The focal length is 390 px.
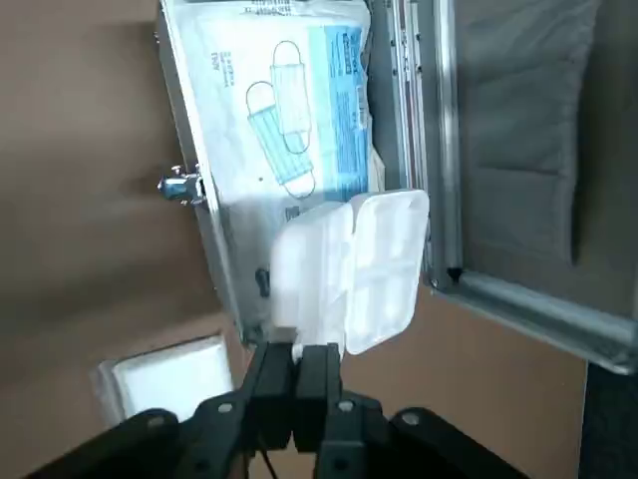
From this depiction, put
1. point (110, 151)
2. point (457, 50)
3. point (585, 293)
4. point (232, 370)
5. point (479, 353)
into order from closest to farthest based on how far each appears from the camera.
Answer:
point (585, 293)
point (457, 50)
point (110, 151)
point (232, 370)
point (479, 353)

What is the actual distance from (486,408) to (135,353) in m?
0.533

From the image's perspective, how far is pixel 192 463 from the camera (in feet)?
0.252

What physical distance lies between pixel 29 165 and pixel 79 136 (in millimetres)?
43

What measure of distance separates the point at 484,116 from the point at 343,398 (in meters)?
0.239

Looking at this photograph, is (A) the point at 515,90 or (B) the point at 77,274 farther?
(B) the point at 77,274

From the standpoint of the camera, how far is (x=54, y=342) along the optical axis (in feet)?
1.095

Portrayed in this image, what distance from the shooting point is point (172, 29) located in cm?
22.1

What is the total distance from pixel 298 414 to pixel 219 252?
6.62 inches

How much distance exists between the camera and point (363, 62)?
0.296 meters

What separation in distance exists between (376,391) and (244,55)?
1.383 feet

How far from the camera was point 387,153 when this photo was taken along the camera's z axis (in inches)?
12.66

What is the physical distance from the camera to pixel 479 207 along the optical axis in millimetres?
298

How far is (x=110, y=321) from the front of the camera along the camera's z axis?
34.9cm

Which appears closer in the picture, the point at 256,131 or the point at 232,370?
the point at 256,131

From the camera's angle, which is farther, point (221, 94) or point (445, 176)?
point (445, 176)

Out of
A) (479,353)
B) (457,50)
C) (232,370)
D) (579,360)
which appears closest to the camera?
(457,50)

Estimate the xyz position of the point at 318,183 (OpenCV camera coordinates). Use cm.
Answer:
(-0.3, -4.8, 30.4)

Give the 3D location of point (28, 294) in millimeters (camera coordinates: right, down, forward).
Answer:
(-245, 43, 318)

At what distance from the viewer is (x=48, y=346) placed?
332mm

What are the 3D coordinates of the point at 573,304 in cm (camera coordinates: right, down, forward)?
(16.6, 4.0, 25.3)

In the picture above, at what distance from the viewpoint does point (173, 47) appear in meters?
0.223

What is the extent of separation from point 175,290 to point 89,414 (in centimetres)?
14.0
